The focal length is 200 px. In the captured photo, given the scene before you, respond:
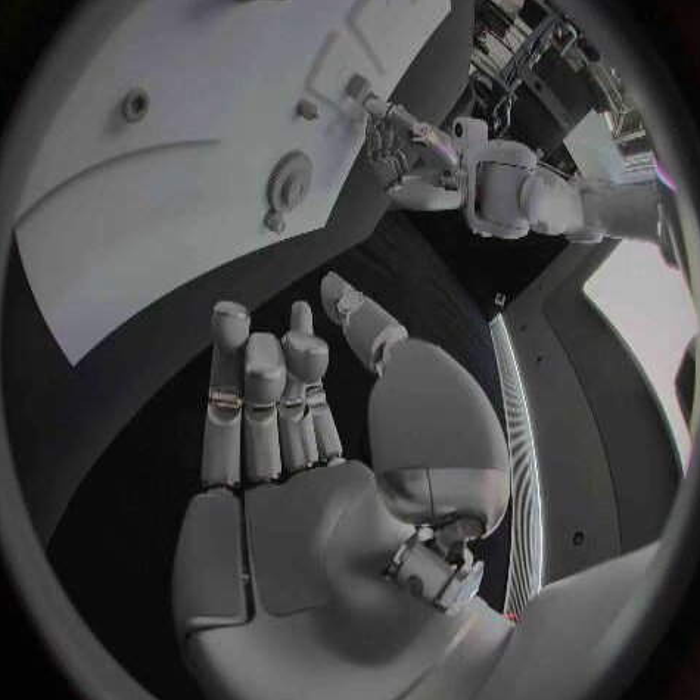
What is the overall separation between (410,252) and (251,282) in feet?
5.314

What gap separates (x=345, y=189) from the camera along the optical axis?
34.9 centimetres

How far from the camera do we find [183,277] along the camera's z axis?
14.6cm

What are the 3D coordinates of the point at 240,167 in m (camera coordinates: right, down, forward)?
(-0.095, -0.129, 0.130)

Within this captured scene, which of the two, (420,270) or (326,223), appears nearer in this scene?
(326,223)

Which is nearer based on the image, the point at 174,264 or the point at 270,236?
the point at 174,264

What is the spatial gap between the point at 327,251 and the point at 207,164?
15.70 inches

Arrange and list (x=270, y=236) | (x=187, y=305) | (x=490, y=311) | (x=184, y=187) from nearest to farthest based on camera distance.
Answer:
(x=184, y=187) < (x=187, y=305) < (x=270, y=236) < (x=490, y=311)

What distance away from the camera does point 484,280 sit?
1797 millimetres

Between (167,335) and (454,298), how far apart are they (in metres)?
2.076

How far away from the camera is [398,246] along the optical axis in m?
1.556

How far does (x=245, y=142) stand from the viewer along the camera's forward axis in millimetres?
116

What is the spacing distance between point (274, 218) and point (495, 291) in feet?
7.765

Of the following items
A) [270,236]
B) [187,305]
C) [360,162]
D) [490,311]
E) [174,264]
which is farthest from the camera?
[490,311]

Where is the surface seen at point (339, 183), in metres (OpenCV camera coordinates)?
(-0.017, -0.235, 0.302)

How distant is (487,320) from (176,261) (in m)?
2.674

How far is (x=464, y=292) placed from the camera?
1936mm

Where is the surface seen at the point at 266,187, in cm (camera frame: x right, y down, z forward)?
(-8.8, -13.7, 17.1)

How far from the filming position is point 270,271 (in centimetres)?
30.9

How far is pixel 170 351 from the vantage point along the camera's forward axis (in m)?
0.183

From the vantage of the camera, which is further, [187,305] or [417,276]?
[417,276]

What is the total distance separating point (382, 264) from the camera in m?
1.413

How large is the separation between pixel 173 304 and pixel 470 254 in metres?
2.196
